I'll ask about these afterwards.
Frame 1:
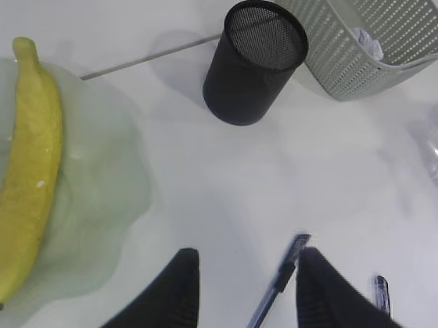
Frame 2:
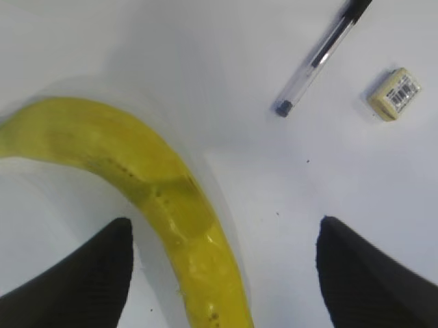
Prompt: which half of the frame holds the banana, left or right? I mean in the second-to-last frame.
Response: left

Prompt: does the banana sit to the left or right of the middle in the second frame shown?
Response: left

